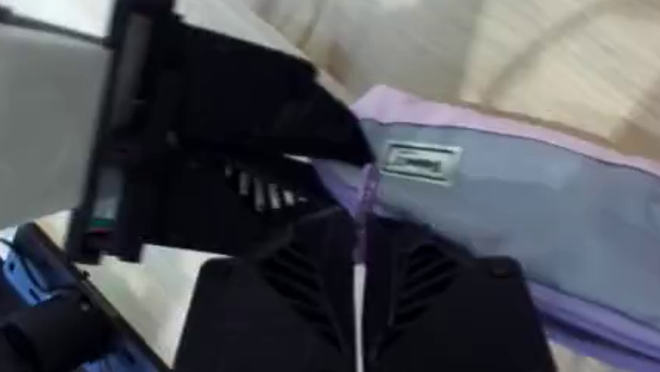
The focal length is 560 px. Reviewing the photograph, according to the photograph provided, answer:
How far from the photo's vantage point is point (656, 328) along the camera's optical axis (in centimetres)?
18.8

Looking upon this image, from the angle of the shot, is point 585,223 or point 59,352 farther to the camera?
point 59,352

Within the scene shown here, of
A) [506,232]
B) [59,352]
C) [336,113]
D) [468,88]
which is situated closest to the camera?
[506,232]

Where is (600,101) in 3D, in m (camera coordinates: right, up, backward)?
(0.132, 0.042, -0.269)

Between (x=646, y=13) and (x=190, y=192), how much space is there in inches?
8.57

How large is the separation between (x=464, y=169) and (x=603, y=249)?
6.8 centimetres

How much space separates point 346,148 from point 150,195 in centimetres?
8.7

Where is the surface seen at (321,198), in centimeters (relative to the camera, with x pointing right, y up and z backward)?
(-0.4, -0.6, -25.3)

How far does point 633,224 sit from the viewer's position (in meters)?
0.21

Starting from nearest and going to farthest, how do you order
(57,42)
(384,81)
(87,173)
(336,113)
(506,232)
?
(57,42), (87,173), (506,232), (336,113), (384,81)

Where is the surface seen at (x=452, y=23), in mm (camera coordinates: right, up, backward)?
(65, 86, -297)

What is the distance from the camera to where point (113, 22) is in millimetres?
192

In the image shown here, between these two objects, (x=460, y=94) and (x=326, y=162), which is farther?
(x=460, y=94)

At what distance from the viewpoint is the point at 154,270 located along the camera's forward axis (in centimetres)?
45.5

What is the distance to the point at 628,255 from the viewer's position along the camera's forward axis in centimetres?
20.2

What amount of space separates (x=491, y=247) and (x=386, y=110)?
10.1 centimetres

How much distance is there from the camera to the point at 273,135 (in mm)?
229

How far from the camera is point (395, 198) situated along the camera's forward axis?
0.811ft

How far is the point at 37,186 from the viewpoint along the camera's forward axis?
0.570 feet

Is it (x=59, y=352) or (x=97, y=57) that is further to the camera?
(x=59, y=352)

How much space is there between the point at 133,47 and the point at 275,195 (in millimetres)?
85

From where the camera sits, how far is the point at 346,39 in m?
0.33

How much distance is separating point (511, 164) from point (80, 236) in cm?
17.3
